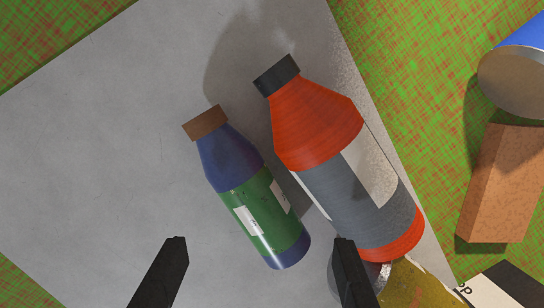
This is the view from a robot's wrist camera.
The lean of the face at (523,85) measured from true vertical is 0°.
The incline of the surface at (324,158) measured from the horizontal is 16°.
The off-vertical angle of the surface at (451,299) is 28°.
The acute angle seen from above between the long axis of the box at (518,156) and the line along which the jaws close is 86°.
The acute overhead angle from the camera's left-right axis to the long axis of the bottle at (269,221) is 61°.
